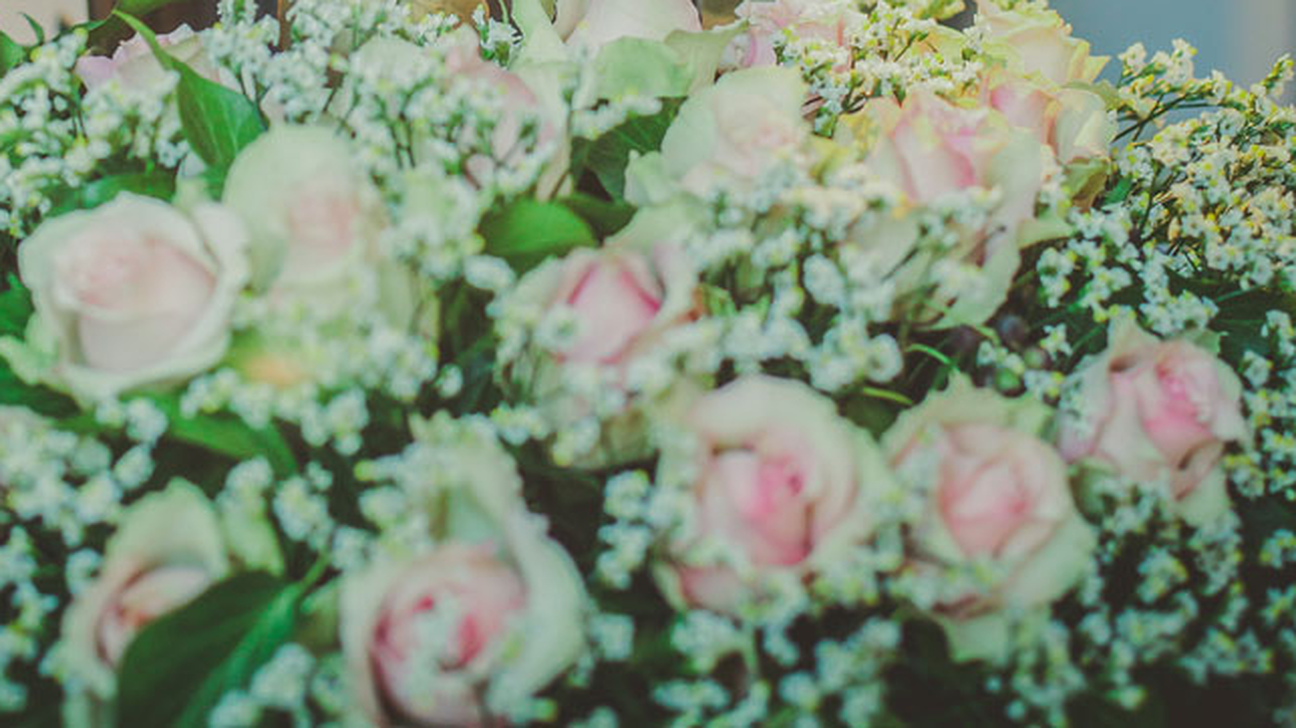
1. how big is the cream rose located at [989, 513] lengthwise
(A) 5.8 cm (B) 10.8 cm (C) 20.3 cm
(A) 5.8 cm
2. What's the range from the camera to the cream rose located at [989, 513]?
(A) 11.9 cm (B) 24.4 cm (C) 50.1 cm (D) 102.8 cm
(C) 50.1 cm
